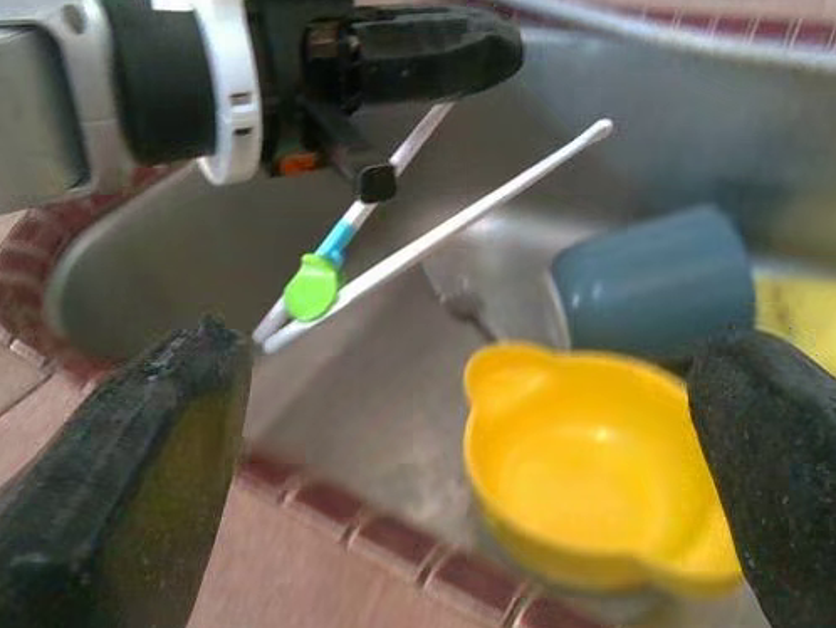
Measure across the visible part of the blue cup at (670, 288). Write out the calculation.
Real size: about 9.3 cm
Opposite edges: (565, 319), (750, 265)
Apparent size = sqrt((750 - 565)^2 + (319 - 265)^2) = 193 px
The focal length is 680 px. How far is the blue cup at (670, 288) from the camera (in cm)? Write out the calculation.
Depth = focal length * real size / apparent size = 680 * 9.3 / 193 = 32.8 cm
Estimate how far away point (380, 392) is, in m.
0.393
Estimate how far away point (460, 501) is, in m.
0.329
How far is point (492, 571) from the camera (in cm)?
14.8
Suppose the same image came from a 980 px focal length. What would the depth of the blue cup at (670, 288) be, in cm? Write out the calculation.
Depth = focal length * real size / apparent size = 980 * 9.3 / 193 = 47.2 cm
